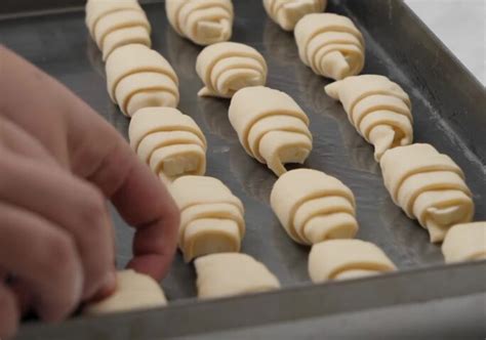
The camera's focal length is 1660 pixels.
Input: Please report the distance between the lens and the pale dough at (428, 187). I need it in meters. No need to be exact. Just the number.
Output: 0.78
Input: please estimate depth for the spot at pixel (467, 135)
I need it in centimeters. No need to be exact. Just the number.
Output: 86
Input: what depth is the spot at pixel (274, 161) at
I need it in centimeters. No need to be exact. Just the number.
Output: 82
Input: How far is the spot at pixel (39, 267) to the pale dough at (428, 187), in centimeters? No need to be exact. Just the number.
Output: 25
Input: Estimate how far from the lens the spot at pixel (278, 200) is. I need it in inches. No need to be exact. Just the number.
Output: 31
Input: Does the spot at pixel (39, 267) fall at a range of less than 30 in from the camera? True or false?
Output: True
